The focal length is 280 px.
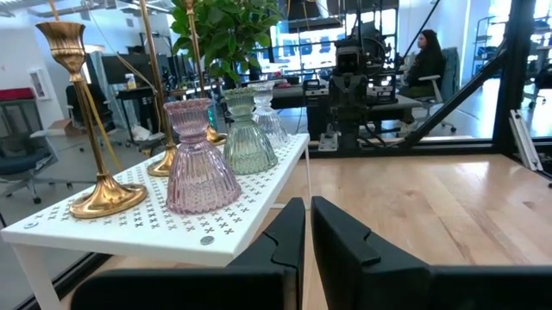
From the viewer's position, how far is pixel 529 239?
0.366m

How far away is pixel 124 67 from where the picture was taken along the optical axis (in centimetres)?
417.7

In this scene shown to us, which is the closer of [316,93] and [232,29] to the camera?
[232,29]

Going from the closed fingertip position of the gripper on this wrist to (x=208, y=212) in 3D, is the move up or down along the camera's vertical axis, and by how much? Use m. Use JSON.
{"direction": "down", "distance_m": 0.026}

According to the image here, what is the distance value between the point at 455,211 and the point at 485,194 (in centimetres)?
9.3

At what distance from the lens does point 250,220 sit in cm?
21.5

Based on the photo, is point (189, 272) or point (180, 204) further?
point (180, 204)

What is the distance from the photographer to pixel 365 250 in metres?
0.064

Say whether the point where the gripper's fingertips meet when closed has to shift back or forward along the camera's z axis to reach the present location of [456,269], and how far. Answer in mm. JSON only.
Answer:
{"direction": "back", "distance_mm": 74}

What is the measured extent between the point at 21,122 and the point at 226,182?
13.691 feet

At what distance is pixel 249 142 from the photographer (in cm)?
31.1

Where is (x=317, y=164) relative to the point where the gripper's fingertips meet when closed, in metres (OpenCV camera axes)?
(0.091, -0.003, 0.606)

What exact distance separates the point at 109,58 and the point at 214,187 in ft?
15.775

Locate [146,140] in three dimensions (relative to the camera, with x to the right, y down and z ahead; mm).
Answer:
(-2008, -261, 4227)

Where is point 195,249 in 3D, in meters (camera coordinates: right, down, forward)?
(-0.055, 0.061, 0.186)

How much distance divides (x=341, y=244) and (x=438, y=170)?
63.2cm

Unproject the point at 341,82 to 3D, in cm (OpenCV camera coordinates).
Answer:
(13.1, -15.8, 58.1)

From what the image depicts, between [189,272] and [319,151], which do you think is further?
[319,151]

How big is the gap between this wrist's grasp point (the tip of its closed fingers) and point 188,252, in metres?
0.114

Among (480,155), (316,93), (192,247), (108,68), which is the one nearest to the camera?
(192,247)

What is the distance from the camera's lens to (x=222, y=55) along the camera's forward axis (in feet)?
1.855

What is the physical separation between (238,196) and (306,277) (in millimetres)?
155

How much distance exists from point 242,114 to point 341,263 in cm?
26.1

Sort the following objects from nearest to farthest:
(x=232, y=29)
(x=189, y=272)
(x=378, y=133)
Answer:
(x=189, y=272)
(x=232, y=29)
(x=378, y=133)

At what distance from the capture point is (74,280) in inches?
14.65

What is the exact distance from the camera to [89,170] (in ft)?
11.856

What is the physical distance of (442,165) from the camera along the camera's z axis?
0.634 meters
